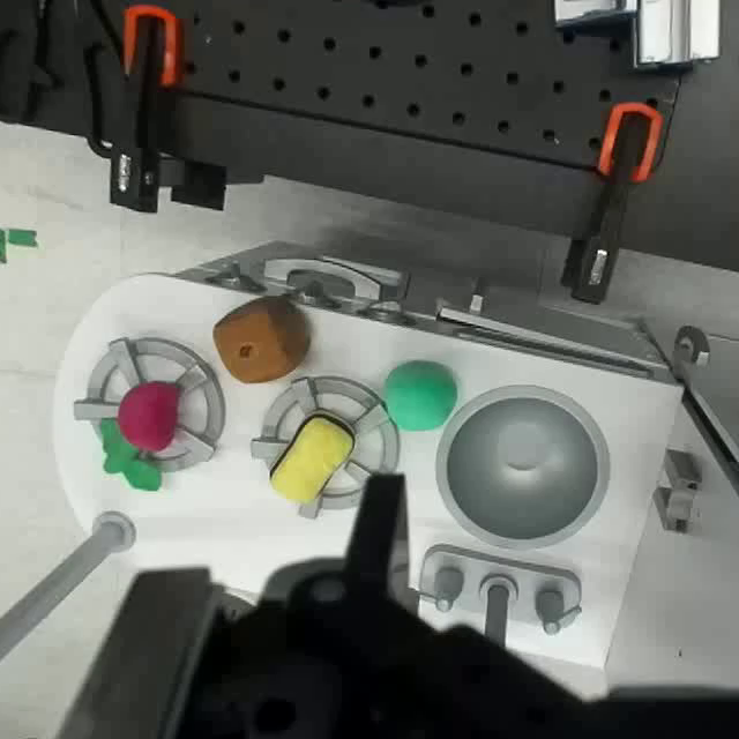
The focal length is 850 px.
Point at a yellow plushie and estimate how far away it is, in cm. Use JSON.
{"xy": [314, 457], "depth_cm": 74.4}
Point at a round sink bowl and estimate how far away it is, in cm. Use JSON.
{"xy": [521, 506], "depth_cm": 81.6}
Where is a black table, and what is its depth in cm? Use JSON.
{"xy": [443, 149], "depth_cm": 48.0}
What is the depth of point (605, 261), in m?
0.460
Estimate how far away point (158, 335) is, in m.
0.794
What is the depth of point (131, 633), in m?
0.106
